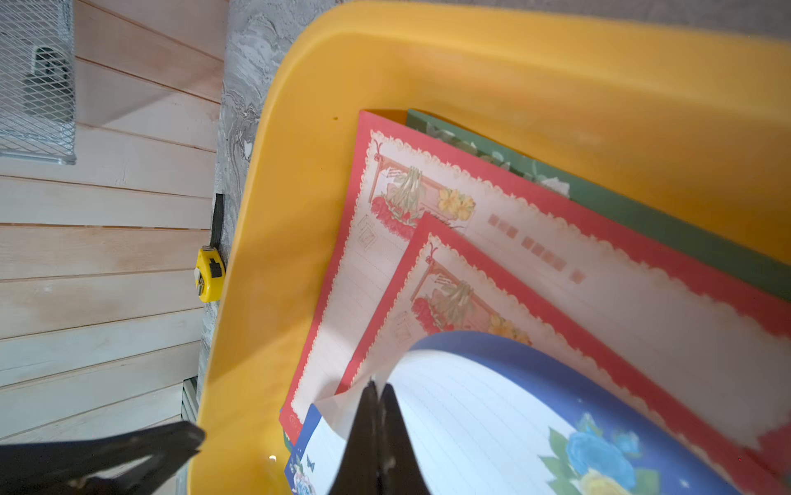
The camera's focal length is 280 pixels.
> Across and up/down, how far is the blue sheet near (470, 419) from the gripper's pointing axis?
right 40 millimeters; down 33 millimeters
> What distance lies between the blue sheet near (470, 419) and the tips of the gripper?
54 millimeters
